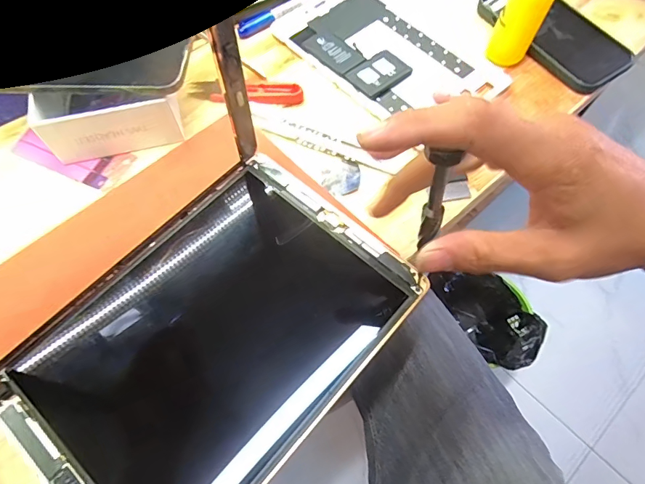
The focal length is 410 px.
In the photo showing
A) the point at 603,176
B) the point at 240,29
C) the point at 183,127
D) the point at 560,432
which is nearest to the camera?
the point at 603,176

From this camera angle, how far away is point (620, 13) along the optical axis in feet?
1.361

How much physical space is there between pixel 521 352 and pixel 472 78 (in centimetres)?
55.9

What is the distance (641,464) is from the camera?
2.762ft

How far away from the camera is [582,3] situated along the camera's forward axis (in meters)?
0.418

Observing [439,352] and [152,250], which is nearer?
[152,250]

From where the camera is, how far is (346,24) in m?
0.404

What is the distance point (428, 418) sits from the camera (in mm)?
408

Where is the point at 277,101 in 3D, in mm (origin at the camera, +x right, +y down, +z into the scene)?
(-39, -122, 362)

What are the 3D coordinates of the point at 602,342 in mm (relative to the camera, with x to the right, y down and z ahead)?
(647, 234, 936)

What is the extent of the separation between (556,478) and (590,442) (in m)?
0.627

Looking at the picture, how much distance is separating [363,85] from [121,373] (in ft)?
1.116

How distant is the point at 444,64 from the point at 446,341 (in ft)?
0.912

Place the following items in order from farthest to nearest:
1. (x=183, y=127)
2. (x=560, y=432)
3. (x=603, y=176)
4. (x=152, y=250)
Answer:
1. (x=560, y=432)
2. (x=183, y=127)
3. (x=152, y=250)
4. (x=603, y=176)

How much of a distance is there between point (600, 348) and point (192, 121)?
1.010 metres

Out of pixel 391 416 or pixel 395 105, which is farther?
pixel 391 416

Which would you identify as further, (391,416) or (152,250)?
(391,416)

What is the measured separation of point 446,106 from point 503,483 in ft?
1.203

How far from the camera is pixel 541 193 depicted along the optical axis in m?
0.177

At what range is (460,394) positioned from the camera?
41.2 centimetres

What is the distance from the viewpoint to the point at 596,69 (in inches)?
14.86

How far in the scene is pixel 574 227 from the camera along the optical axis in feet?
0.590

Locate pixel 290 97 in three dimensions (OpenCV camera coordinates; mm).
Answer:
(-28, -125, 361)
